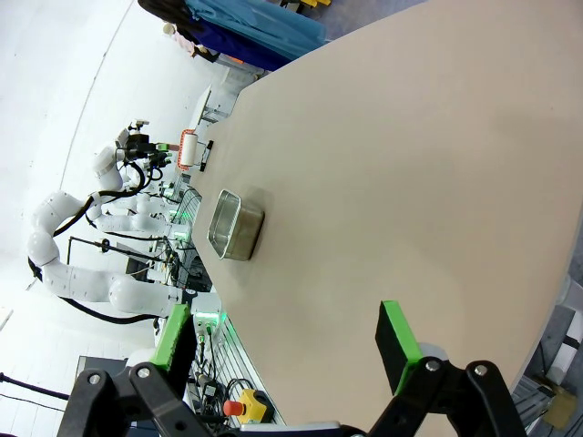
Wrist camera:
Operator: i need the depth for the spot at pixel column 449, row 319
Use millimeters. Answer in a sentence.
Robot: From where the picture was taken, the spot at pixel column 449, row 319 is about 242 mm away.
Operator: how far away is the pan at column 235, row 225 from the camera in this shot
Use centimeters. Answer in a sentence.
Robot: The range from the camera to the pan at column 235, row 225 is 60 cm.
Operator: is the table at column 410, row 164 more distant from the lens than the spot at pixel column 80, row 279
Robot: Nope
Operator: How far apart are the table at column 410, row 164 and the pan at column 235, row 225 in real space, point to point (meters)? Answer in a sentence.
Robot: Between the table at column 410, row 164 and the pan at column 235, row 225, the distance is 0.36 m.
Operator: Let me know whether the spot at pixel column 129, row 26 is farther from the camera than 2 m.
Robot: Yep
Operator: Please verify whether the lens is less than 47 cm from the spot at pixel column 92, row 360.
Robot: Nope
